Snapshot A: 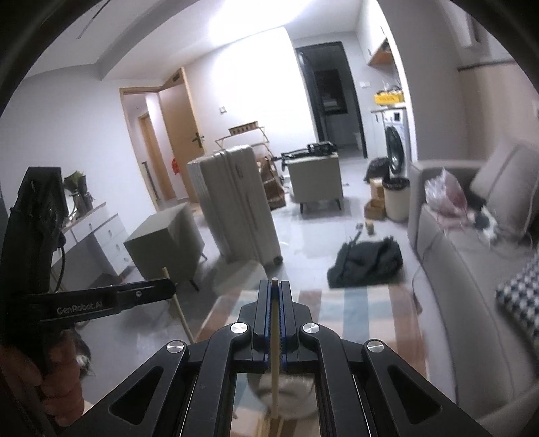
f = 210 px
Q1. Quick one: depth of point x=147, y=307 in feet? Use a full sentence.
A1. Along the camera's viewing axis, point x=147, y=307 is 3.9 ft out.

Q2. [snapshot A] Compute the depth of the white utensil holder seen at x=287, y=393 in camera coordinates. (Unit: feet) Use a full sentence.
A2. Measured from the camera, the white utensil holder seen at x=287, y=393 is 0.8 ft away.

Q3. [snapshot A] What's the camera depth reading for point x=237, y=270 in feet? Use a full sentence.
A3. The distance between the lens and point x=237, y=270 is 3.4 ft.

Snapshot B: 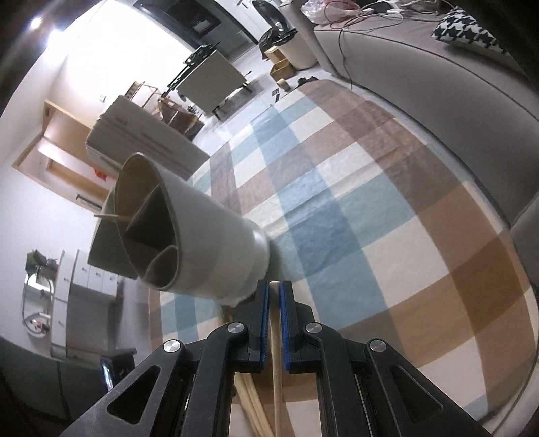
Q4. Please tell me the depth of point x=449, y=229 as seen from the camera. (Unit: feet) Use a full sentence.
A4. The distance from the camera to point x=449, y=229 comes out to 0.5 ft.

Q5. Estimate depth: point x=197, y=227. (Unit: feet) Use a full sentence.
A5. In camera coordinates, point x=197, y=227 has a depth of 0.5 ft.

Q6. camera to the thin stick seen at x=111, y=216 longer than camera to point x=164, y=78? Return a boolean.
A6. False

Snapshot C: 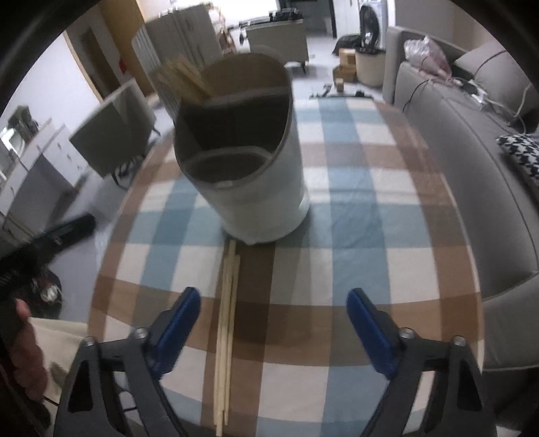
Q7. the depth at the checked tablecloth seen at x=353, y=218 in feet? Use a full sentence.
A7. From the viewpoint of this photo, the checked tablecloth seen at x=353, y=218 is 0.8 ft away.

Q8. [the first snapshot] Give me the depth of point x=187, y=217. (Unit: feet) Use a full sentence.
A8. The scene depth at point x=187, y=217 is 4.3 ft.

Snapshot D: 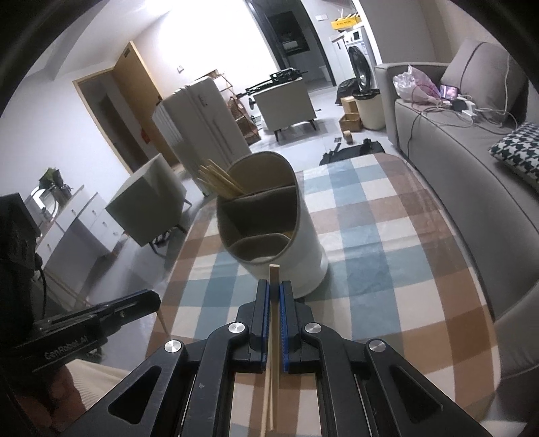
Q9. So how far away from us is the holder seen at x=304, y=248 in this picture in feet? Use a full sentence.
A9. The holder seen at x=304, y=248 appears at a camera distance of 0.8 ft.

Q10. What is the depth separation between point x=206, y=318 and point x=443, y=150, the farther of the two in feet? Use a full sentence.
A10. The front-to-back separation from point x=206, y=318 back to point x=443, y=150 is 0.5 ft.

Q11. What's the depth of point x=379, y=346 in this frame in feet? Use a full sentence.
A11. Point x=379, y=346 lies at roughly 0.2 ft from the camera.

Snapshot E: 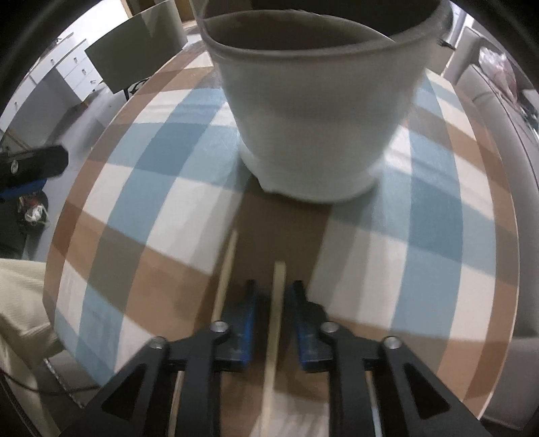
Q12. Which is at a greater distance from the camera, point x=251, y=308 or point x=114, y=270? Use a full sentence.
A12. Seen from the camera, of point x=251, y=308 and point x=114, y=270 the further one is point x=114, y=270.

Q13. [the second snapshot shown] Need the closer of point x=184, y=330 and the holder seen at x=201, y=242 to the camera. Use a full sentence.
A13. Checking point x=184, y=330 against the holder seen at x=201, y=242, the one with less depth is the holder seen at x=201, y=242.

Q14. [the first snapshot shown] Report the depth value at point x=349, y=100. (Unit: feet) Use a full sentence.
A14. The distance from the camera to point x=349, y=100 comes out to 12.3 ft.

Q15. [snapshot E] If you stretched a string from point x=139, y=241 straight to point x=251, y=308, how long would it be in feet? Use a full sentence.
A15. The actual distance between point x=139, y=241 and point x=251, y=308 is close to 0.4 ft.

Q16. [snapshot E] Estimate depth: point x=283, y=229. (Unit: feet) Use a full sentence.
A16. The distance from the camera to point x=283, y=229 comes out to 0.4 ft.

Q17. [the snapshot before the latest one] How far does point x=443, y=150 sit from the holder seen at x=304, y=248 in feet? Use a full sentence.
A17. The Euclidean distance from the holder seen at x=304, y=248 to point x=443, y=150 measures 2.1 ft.

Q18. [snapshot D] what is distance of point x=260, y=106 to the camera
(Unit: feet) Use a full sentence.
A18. The scene depth at point x=260, y=106 is 4.9 ft.

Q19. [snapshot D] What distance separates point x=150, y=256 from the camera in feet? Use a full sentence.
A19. The camera is separated from point x=150, y=256 by 4.1 ft.

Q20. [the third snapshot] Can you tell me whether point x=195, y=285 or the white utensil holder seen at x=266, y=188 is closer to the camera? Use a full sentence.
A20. Between the white utensil holder seen at x=266, y=188 and point x=195, y=285, the nearer to the camera turns out to be the white utensil holder seen at x=266, y=188.

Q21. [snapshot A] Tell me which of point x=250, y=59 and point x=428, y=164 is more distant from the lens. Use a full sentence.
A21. Ranking point x=250, y=59 and point x=428, y=164 by depth, the farther comes out as point x=250, y=59.

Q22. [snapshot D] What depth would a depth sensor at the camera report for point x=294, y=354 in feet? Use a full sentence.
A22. The distance between the lens and point x=294, y=354 is 0.2 ft.

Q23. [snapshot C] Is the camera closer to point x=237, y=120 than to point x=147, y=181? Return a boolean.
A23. True

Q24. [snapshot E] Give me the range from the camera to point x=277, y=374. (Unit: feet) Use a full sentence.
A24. The z-distance from the camera to point x=277, y=374 is 0.4 ft.

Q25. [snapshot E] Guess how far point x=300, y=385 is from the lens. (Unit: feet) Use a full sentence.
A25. Judging by eye, point x=300, y=385 is 0.3 ft from the camera.

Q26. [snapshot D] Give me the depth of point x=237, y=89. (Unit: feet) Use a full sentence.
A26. From the lens, point x=237, y=89 is about 7.4 ft away.

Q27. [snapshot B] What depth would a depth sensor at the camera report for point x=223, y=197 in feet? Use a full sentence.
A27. Point x=223, y=197 appears at a camera distance of 1.2 ft.

